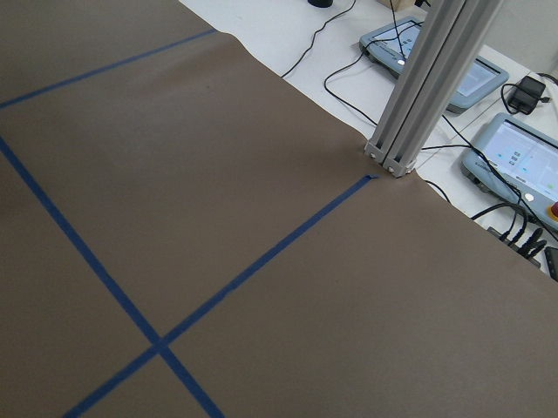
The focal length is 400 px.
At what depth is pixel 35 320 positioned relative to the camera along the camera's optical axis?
380mm

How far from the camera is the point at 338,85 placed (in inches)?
33.76

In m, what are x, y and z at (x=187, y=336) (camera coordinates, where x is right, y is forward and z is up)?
(-0.090, 0.393, -0.126)

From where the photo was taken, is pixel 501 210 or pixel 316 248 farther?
pixel 501 210

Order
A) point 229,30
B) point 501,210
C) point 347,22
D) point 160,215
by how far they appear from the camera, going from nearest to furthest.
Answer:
point 160,215 → point 501,210 → point 229,30 → point 347,22

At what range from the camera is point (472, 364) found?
0.418 meters

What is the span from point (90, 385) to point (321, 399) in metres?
0.208

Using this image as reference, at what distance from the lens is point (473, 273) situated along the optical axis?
1.602 ft

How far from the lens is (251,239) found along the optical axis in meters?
0.471

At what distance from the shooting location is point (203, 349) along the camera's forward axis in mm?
388

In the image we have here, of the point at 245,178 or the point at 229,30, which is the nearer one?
the point at 245,178

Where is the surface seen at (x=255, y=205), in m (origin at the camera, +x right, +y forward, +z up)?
(-0.031, 0.500, 0.002)

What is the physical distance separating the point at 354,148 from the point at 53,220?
0.400m

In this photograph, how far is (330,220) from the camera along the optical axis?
50.3cm

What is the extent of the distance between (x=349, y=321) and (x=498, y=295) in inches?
7.49

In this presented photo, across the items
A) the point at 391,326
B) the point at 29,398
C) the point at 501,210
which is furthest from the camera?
the point at 501,210

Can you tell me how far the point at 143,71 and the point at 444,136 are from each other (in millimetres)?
569

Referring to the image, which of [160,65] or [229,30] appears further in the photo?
[229,30]

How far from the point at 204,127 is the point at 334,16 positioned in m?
0.648

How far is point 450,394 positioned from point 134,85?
569 millimetres

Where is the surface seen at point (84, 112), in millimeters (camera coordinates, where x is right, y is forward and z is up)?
(-269, 553, 130)

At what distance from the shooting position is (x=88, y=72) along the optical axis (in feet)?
1.985

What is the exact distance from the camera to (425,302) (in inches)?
17.89
